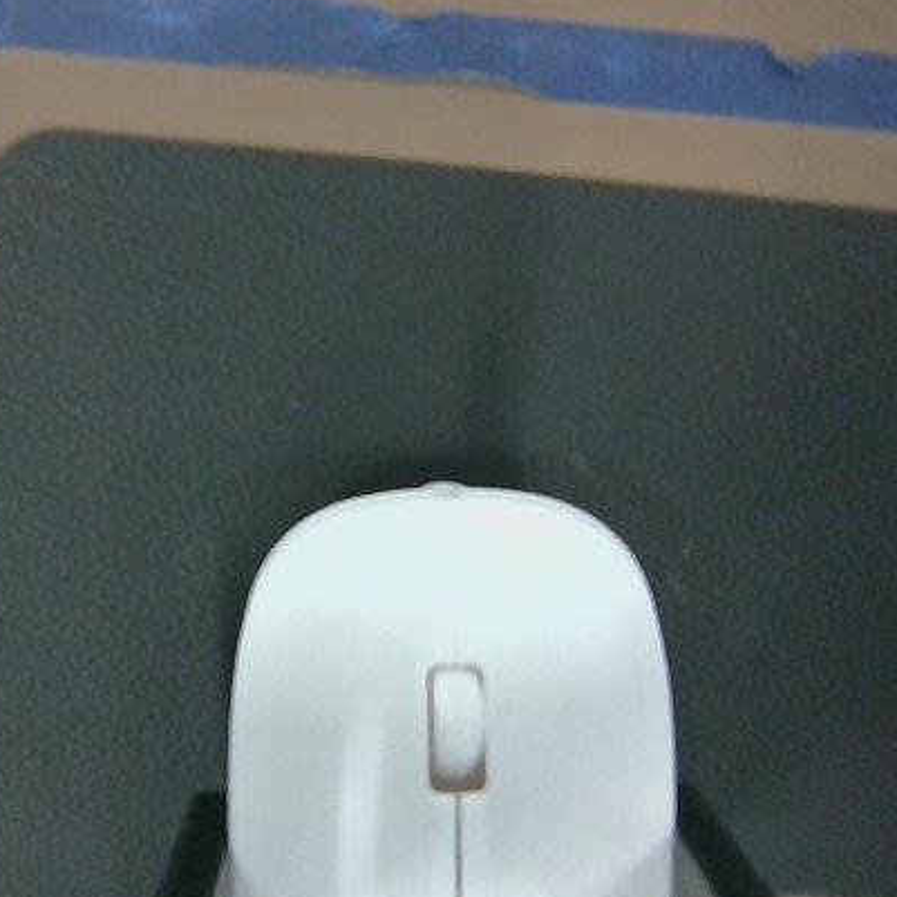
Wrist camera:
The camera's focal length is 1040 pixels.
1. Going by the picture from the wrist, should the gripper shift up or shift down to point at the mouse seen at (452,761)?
up
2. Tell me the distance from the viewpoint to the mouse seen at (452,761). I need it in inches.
5.2
